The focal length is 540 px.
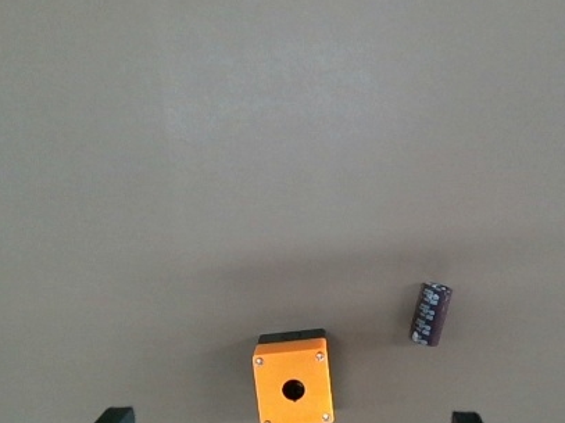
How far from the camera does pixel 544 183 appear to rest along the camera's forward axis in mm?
540

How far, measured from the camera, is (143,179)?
22.29 inches

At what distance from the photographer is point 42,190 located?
1.883ft

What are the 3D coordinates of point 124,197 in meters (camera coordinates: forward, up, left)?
(0.569, 0.014, 0.161)

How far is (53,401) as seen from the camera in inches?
23.54

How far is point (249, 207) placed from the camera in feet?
1.846

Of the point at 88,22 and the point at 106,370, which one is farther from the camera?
the point at 106,370

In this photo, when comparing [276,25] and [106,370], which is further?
[106,370]

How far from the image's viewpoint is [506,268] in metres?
0.552

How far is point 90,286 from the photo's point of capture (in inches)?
22.89

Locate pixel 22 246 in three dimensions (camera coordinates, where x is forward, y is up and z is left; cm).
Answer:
(58.1, -3.7, 26.8)

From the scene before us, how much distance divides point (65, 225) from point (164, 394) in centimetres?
20.8

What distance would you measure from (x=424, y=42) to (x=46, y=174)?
40.6 cm

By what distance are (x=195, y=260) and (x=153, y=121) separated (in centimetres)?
14.7

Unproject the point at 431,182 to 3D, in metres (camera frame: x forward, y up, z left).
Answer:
(0.548, 0.030, -0.154)

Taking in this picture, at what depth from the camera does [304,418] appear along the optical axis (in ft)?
1.698

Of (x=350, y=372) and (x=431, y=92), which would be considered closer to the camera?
(x=431, y=92)

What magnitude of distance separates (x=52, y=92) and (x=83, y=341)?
0.261m

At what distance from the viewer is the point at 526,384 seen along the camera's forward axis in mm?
563

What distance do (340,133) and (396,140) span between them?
0.188ft

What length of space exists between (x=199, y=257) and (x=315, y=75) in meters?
0.222
